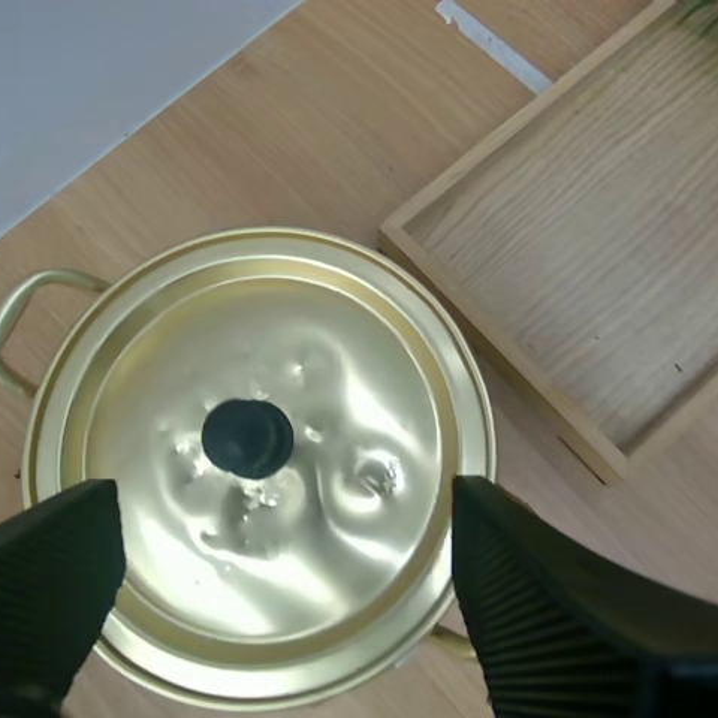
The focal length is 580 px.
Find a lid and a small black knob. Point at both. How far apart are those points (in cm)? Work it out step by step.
Lid: pixel (278, 397), depth ≈ 21.1 cm
Small black knob: pixel (249, 434), depth ≈ 18.3 cm
Difference across the image ≈ 1.2 cm
Depth difference = 21.1 - 18.3 = 2.8 cm
Total distance = √(difference across the image² + depth difference²) = √(1.2² + 2.8²) = 3.0 cm
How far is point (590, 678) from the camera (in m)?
0.062
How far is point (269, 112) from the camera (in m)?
0.326
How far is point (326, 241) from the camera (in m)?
0.225
